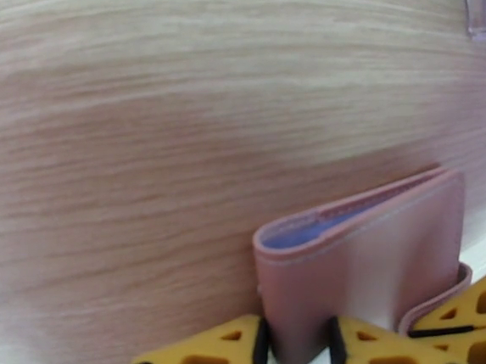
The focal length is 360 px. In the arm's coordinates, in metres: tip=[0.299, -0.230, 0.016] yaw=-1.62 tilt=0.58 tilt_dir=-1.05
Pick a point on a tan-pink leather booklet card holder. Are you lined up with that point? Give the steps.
Tan-pink leather booklet card holder: at (376, 253)
Spot straight below the gripper: (301, 328)
Offset right in the image ≈ 0.020 m
Offset up in the image ≈ 0.021 m
Image right, in the arm's axes = (cos(yaw), sin(yaw)) = (cos(-1.62), sin(-1.62)) = (-0.049, -0.999)
Image up, in the arm's axes = (-sin(yaw), cos(yaw)) = (0.999, -0.049)
Move = offset right × image right + offset up × image up = 0.020 × (-0.049, -0.999) + 0.021 × (0.999, -0.049) = (0.020, -0.021) m
Goal = tip + move = (0.299, -0.230) + (0.020, -0.021) = (0.319, -0.251) m
Distance to move = √(0.020² + (-0.021)²) = 0.029 m
Lined up (within 0.02 m)? 0.029 ≥ 0.02, so no
